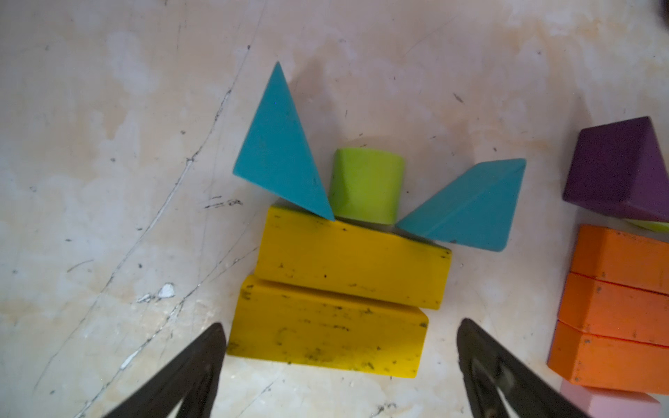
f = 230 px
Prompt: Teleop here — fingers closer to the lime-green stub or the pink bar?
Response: the lime-green stub

